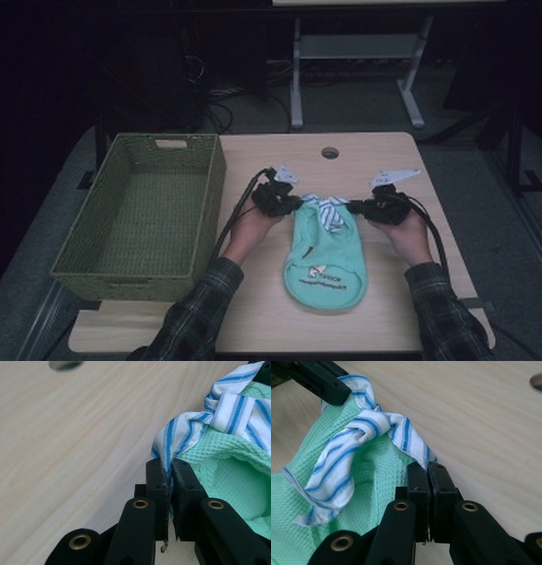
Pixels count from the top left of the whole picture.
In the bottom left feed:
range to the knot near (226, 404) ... 3.5 in
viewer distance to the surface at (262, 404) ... 3.5 in
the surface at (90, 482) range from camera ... 6.8 in
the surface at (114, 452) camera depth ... 7.4 in
